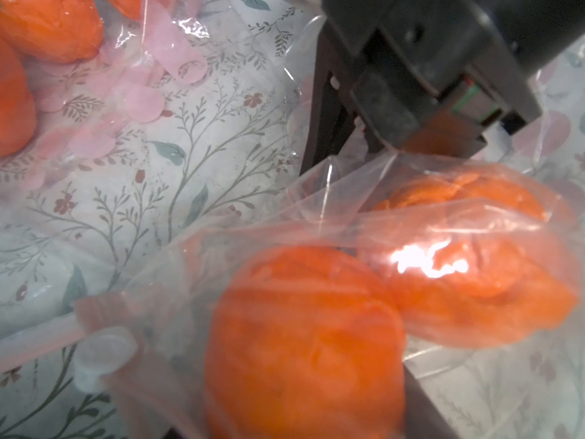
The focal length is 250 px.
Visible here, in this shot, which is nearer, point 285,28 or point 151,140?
point 151,140

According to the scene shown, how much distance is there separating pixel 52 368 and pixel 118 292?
1.63 inches

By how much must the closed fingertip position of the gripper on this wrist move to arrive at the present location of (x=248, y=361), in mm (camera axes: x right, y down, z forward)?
(-18, -16, -31)

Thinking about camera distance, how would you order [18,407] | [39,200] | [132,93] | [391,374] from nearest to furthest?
[391,374] < [18,407] < [39,200] < [132,93]

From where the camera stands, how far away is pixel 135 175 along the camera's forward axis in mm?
169

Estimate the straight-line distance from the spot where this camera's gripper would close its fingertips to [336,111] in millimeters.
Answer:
99

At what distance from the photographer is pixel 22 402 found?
0.13 metres

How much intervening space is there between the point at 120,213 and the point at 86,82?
0.12 meters

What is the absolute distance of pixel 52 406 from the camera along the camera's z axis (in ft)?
0.41

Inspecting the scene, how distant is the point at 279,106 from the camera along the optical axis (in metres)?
0.18

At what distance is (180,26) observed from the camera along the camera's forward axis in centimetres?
21.3

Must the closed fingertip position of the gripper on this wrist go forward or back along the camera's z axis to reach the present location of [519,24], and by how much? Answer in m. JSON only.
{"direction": "back", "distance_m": 0.042}

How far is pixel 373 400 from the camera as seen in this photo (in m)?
0.06

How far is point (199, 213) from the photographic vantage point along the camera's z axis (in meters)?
0.16

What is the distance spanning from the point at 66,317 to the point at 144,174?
8.5 cm

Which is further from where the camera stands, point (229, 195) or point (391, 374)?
point (229, 195)

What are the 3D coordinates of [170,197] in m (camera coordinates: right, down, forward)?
(-0.077, -0.013, 0.162)

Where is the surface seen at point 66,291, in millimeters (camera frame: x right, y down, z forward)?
(-124, 37, 145)

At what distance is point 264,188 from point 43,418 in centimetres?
14.8

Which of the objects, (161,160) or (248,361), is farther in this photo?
(161,160)

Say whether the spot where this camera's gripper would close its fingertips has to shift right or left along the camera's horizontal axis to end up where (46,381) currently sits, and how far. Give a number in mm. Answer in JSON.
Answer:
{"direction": "left", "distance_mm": 126}

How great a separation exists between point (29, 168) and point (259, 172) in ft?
0.51

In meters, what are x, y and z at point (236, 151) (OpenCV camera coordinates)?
(-0.037, -0.043, 0.171)

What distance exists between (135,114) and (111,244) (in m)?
0.09

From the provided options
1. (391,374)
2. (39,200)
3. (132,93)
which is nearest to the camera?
(391,374)

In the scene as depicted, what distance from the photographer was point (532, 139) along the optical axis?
157mm

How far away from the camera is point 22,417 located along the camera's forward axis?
0.406 feet
